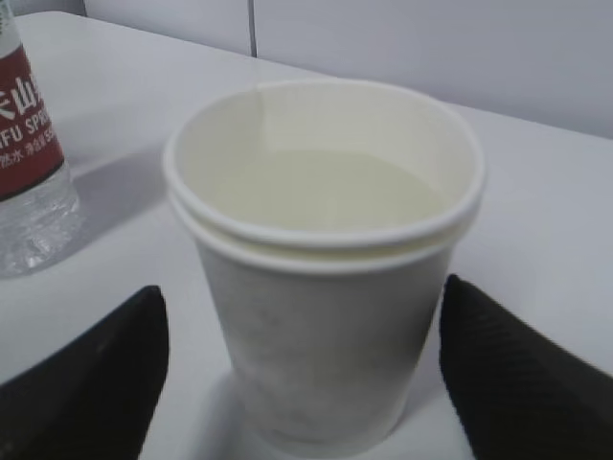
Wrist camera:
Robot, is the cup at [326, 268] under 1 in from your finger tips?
no
